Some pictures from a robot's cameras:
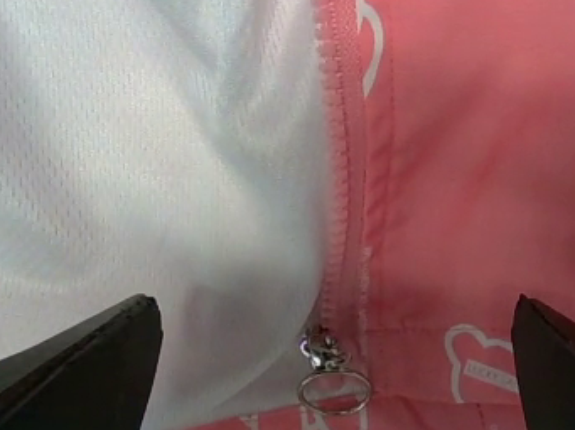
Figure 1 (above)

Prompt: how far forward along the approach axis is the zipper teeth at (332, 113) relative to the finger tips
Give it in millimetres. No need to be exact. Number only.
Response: 32

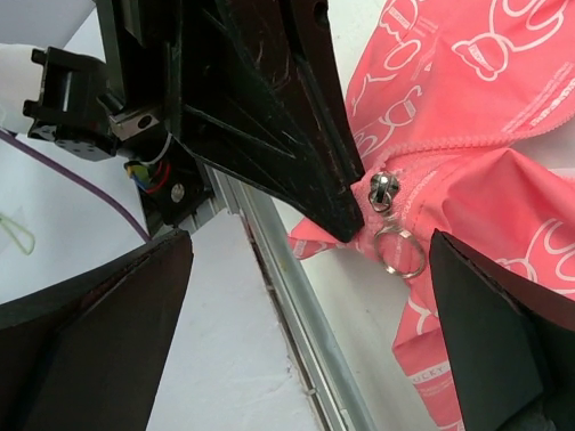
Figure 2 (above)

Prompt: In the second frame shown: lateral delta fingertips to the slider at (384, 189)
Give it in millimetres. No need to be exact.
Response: right: 27

